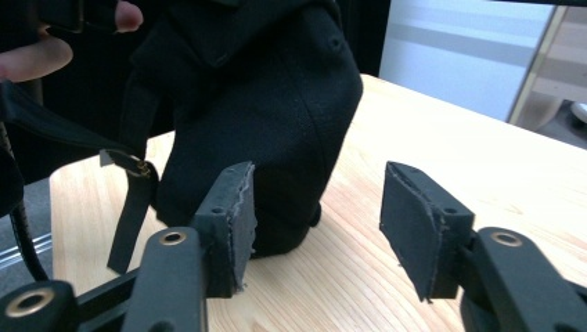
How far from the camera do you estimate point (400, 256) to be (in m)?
0.092

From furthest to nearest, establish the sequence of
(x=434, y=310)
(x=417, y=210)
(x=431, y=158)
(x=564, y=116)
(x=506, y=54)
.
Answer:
(x=564, y=116) > (x=506, y=54) > (x=431, y=158) > (x=434, y=310) > (x=417, y=210)

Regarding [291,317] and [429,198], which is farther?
[291,317]

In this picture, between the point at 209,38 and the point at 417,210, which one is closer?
the point at 417,210

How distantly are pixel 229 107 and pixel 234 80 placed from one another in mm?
15

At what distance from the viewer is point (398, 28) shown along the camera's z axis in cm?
141.4

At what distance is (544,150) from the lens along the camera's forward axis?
1.297ft

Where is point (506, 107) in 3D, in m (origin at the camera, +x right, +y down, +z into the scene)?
(0.893, -0.249, 1.245)

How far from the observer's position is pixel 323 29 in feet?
0.520

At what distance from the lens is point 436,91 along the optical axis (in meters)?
1.415

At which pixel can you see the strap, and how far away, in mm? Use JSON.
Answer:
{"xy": [130, 201], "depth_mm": 207}

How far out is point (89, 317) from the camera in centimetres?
6.0

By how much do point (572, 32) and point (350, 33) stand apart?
778 mm

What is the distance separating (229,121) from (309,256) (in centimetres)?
15.9

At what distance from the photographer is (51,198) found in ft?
1.193

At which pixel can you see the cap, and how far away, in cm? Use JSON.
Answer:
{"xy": [277, 104], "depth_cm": 16.6}

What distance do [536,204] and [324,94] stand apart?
297mm

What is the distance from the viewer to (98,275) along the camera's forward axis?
10.66 inches

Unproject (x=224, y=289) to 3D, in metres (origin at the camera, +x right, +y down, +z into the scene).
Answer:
(-0.017, 0.031, 0.075)
